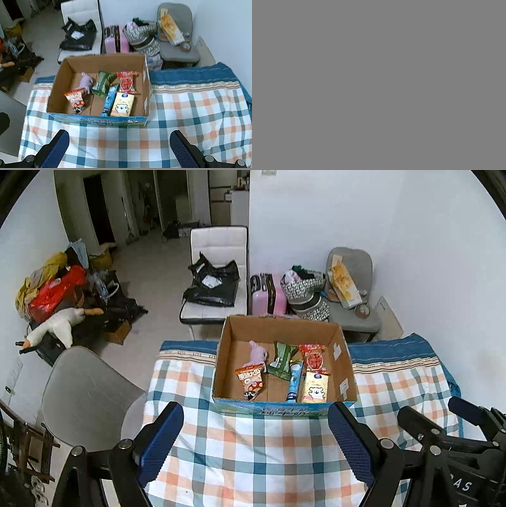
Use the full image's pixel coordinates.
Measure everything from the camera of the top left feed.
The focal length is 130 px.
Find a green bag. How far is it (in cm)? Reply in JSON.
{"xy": [104, 83], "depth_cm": 48.3}
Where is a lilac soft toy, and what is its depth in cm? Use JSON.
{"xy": [86, 81], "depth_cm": 49.7}
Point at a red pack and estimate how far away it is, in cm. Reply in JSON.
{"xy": [127, 81], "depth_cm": 49.5}
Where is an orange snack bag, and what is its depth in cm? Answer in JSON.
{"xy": [76, 98], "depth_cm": 43.7}
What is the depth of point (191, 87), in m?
0.495
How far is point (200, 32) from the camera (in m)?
0.954
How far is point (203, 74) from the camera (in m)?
0.519
